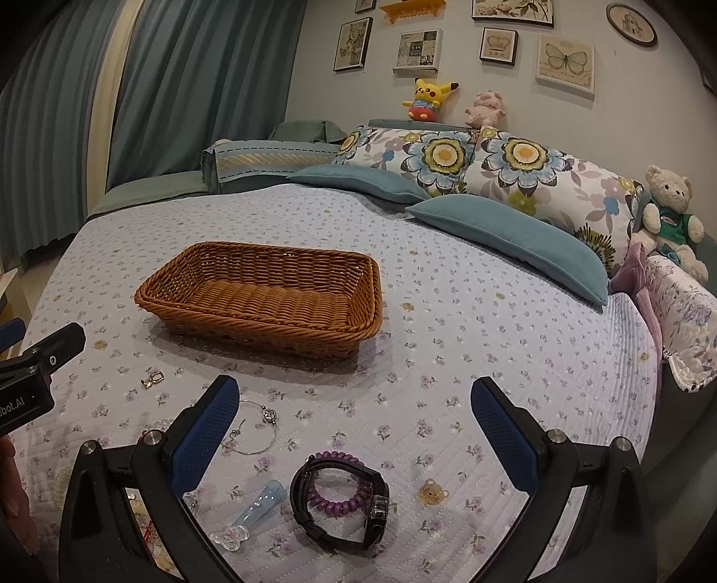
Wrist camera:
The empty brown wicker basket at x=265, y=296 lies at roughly 36.8 cm from the camera.
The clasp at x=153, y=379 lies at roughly 21.7 cm from the camera.
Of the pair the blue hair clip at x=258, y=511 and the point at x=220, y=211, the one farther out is the point at x=220, y=211.
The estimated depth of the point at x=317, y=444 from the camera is 20.3 cm.
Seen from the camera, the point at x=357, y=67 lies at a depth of 139.1 cm.
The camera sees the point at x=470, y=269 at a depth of 57.5 cm.
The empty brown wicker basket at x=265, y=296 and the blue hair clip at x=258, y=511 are 28.0 cm apart.
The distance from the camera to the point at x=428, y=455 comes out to 19.8 cm.
